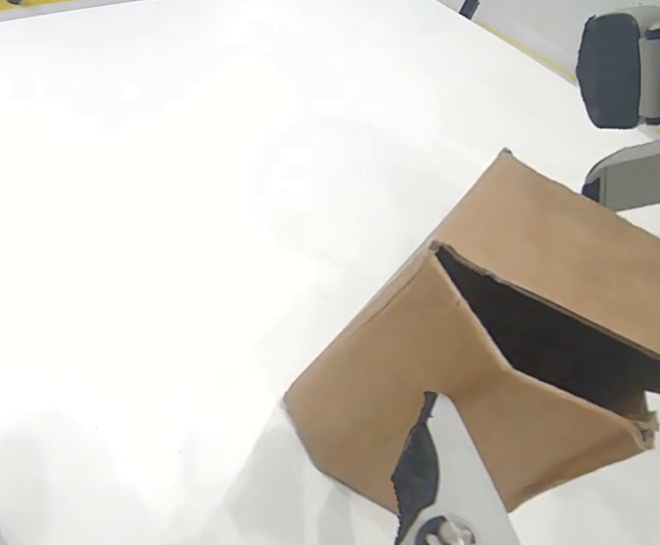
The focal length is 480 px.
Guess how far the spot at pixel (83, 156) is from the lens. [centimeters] ~22.7 centimeters
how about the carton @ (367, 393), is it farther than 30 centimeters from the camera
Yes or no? no
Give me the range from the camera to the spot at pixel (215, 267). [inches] ~8.3 inches
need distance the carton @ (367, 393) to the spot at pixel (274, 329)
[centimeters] ~6.5 centimeters
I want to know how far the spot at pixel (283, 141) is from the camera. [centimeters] ~30.9 centimeters
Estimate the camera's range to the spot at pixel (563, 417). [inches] ~4.8 inches
